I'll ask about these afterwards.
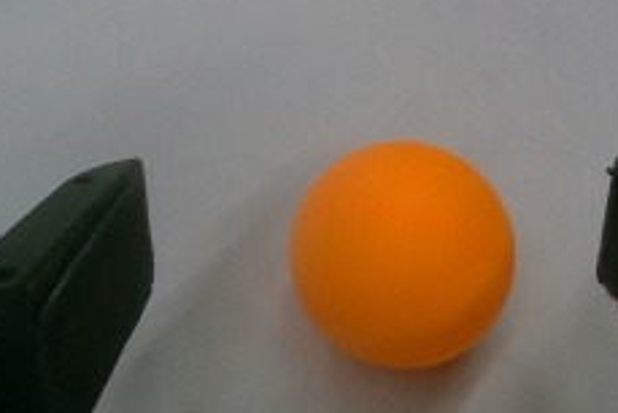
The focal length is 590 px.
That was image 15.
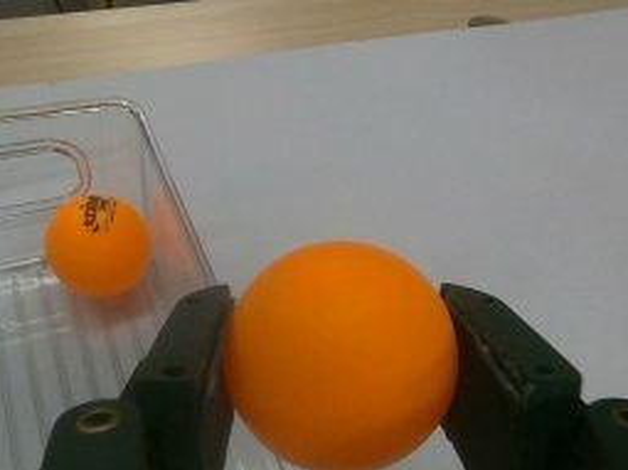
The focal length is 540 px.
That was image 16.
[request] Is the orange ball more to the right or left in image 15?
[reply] Right
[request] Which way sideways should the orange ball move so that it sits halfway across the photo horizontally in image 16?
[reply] Right
